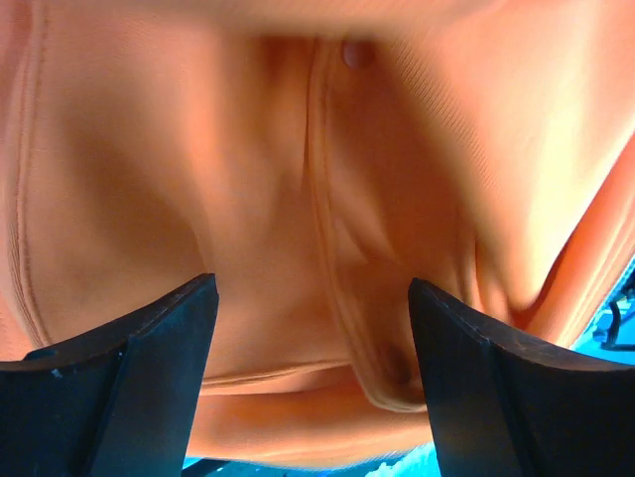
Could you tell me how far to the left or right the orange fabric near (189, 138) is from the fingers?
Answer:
4.0 centimetres to the left
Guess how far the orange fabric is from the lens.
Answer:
12.5 centimetres
